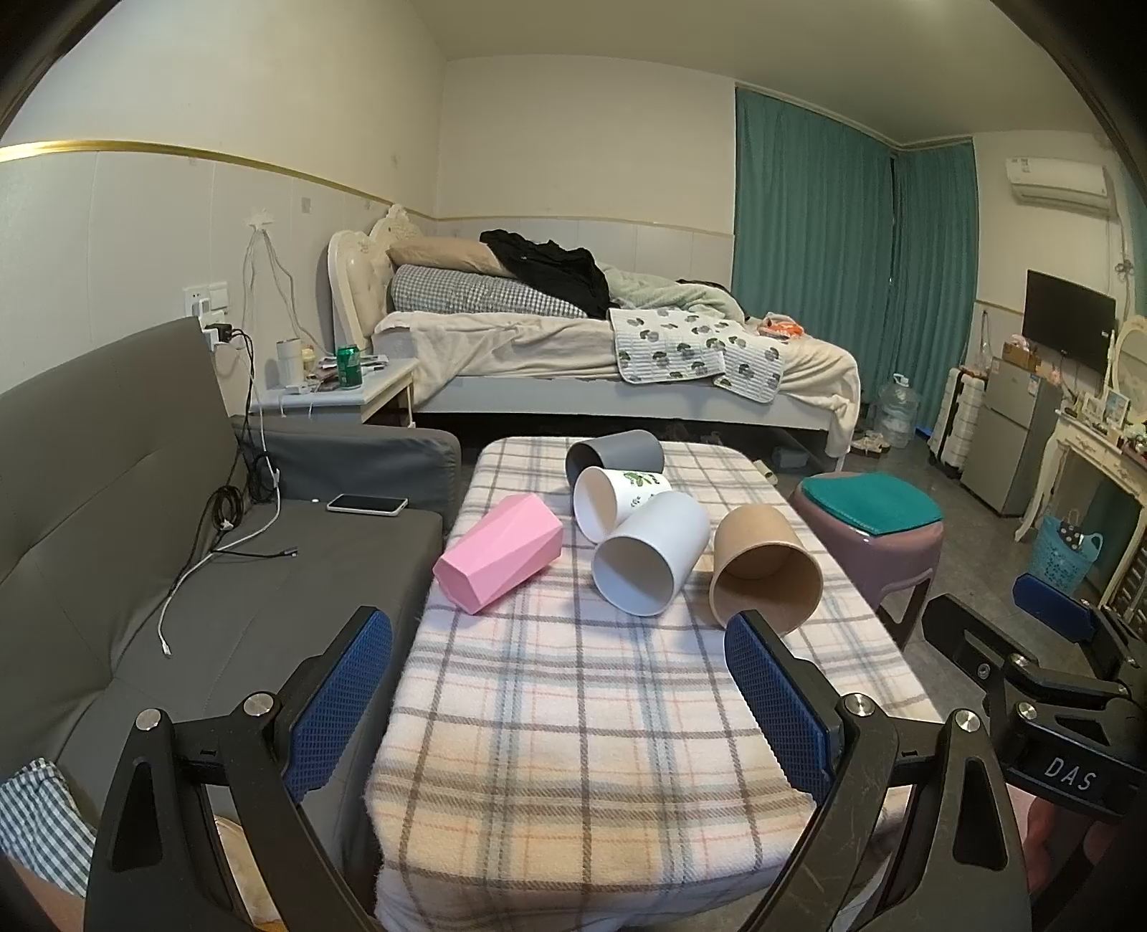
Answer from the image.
> In the robot's view, is the pink faceted cup near column 499, row 563 narrower than 3 centimetres?
[A] Yes
[B] No
B
> Keeping the pink faceted cup near column 499, row 563 where it is, which way must the brown paper cup near column 764, row 567 be moved to reach it, right or left?
[A] left
[B] right
A
> Which way, left or right, should the brown paper cup near column 764, row 567 be dragged across the image to reach the phone near column 368, row 504?
[A] right
[B] left
B
> I'm trying to figure out the layout here. Is the grey cup near column 617, row 456 on the left or the right of the phone near column 368, row 504 in the photo?
[A] right
[B] left
A
> What depth direction, closer to the camera or farther from it, takes the pink faceted cup near column 499, row 563 to the phone near column 368, row 504?
[A] closer
[B] farther
B
> Is the brown paper cup near column 764, row 567 closer to the camera than the phone near column 368, row 504? Pick closer if so, farther if not.
[A] farther
[B] closer
B
